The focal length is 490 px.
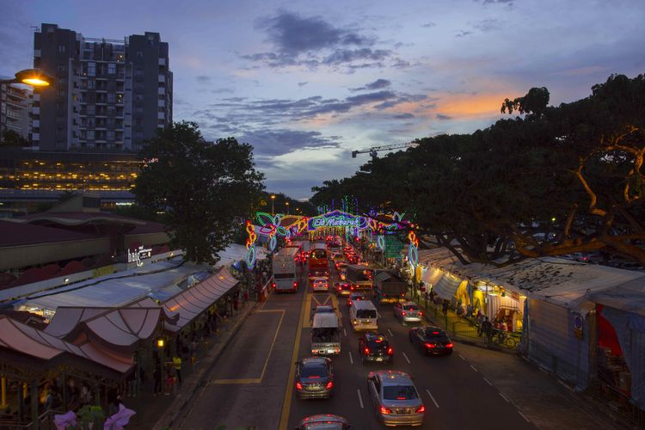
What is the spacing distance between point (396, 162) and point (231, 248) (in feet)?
77.0

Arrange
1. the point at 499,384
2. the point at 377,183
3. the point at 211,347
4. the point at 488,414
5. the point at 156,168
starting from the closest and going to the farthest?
the point at 488,414, the point at 499,384, the point at 211,347, the point at 156,168, the point at 377,183

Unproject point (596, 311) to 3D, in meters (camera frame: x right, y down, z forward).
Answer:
(10.48, 3.70, 18.94)

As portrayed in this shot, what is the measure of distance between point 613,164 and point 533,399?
29.4ft

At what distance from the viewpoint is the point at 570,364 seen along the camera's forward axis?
20250 mm

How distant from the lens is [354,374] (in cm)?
2147

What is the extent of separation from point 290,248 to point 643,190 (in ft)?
141

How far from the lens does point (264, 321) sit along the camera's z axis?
35031mm

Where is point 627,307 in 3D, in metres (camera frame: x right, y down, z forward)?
(10.29, 3.12, 16.70)

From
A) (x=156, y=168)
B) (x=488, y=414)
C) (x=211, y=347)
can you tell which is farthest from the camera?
(x=156, y=168)

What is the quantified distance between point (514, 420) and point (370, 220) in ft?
134

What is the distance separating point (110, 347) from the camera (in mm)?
16000

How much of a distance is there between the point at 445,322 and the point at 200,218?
21845 mm

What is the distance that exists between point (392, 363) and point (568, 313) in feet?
26.0

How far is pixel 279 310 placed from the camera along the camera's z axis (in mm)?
39125

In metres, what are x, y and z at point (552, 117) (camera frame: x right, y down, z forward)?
(6.56, -2.78, 14.12)

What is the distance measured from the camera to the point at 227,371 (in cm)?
2266

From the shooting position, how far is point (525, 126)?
14391 millimetres

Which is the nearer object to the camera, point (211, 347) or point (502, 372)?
point (502, 372)

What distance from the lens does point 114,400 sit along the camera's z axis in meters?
16.9

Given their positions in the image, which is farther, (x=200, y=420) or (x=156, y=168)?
(x=156, y=168)

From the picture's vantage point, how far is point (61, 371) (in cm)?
1441

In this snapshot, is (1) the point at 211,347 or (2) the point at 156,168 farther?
(2) the point at 156,168
